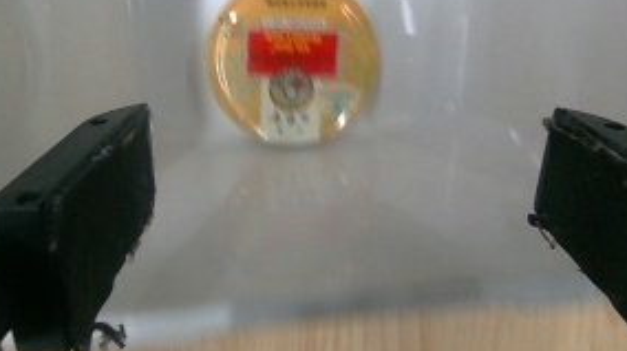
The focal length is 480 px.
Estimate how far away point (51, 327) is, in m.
0.068
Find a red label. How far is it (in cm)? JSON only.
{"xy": [283, 49], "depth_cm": 21.5}
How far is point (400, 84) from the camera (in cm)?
22.9
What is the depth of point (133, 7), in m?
0.210
